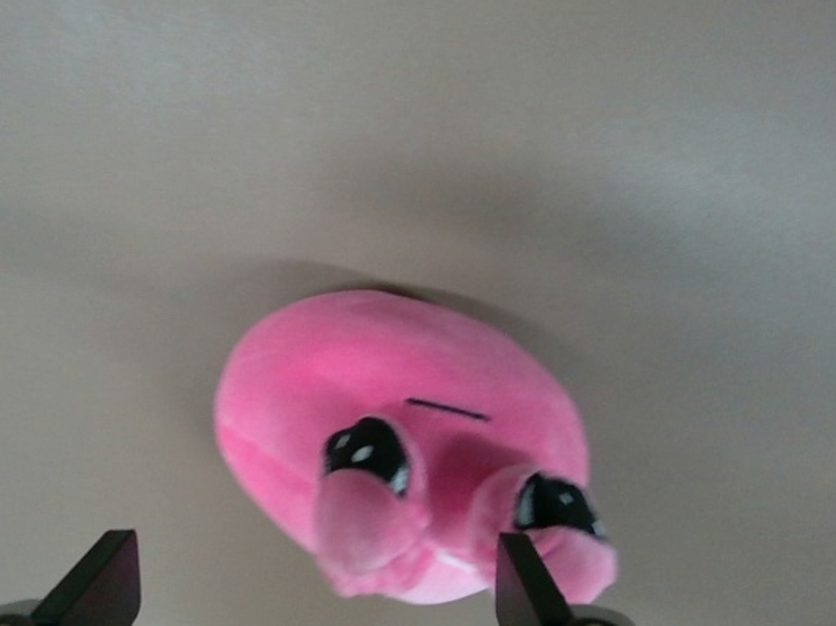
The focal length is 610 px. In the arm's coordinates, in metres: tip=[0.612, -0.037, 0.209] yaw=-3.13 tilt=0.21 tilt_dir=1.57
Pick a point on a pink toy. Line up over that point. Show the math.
Pink toy: at (390, 429)
Where the gripper would land: (324, 492)
Error right in the picture: about 0.023 m
Error up in the picture: about 0.012 m
Picture right, in the arm's axes = (cos(yaw), sin(yaw)) = (cos(-3.13), sin(-3.13)) = (-1.000, -0.012)
Picture up, in the arm's axes = (-sin(yaw), cos(yaw)) = (0.012, -1.000)
Move = error right * picture right + error up * picture up = 0.023 * (-1.000, -0.012) + 0.012 * (0.012, -1.000) = (-0.023, -0.012) m
New position = tip + move = (0.612, -0.037) + (-0.023, -0.012) = (0.589, -0.049) m
Length of the move = sqrt((-0.023)^2 + (-0.012)^2) = 0.026 m
Already lined up (within 0.02 m)? 0.026 >= 0.02, so no
